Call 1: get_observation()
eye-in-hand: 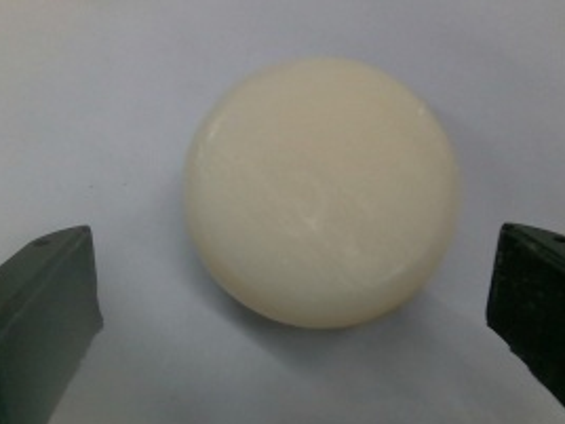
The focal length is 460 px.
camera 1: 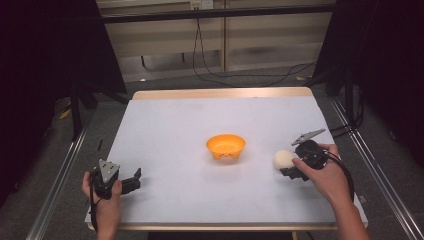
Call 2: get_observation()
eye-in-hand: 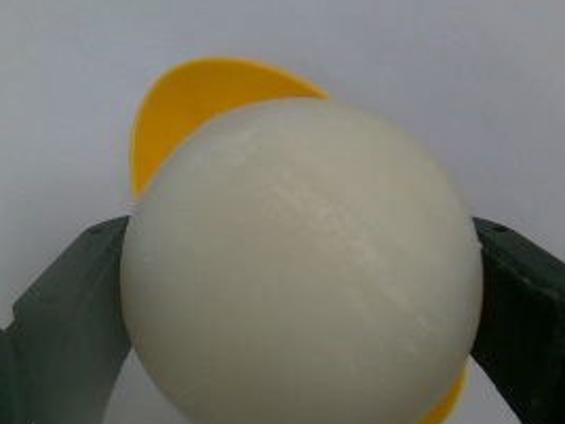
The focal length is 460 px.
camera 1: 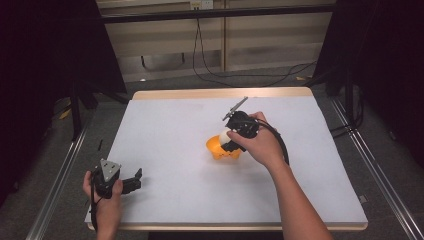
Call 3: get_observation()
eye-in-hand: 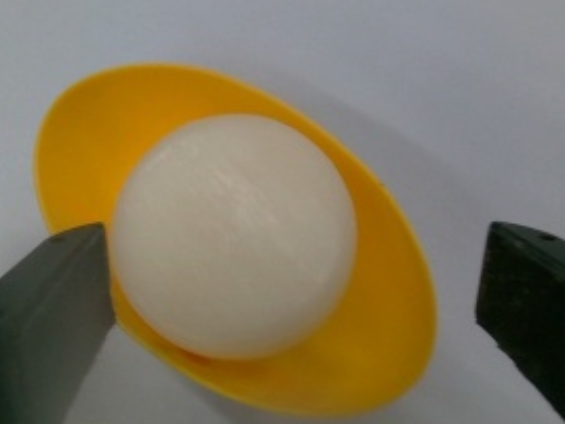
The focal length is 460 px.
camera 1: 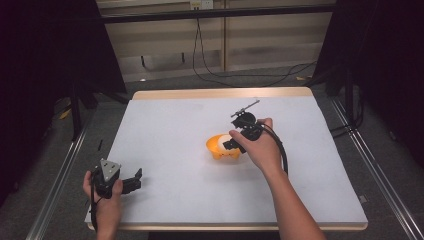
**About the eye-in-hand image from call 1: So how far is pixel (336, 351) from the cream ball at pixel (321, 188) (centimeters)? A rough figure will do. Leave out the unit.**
5

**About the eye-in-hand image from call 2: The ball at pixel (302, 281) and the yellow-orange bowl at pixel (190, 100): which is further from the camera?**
yellow-orange bowl

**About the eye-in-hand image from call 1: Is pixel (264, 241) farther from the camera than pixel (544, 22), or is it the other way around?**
pixel (544, 22)

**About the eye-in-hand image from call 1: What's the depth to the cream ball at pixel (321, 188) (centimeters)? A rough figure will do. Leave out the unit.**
10

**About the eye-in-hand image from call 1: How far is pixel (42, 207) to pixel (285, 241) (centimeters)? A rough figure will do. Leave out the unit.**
8

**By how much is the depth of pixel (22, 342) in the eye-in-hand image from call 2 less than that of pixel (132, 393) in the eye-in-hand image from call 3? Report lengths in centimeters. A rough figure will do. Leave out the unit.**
10

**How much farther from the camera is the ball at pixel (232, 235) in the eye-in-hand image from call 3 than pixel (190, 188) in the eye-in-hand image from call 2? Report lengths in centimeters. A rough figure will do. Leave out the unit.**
4

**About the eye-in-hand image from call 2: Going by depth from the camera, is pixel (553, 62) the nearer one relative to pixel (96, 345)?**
No

